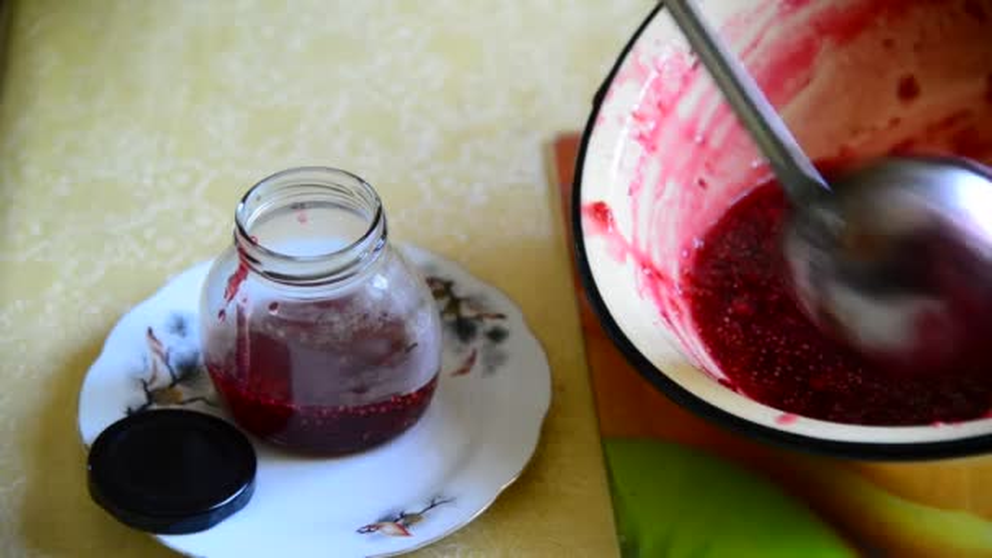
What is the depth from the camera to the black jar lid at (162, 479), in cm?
67.7
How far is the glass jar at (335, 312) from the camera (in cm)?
71.0
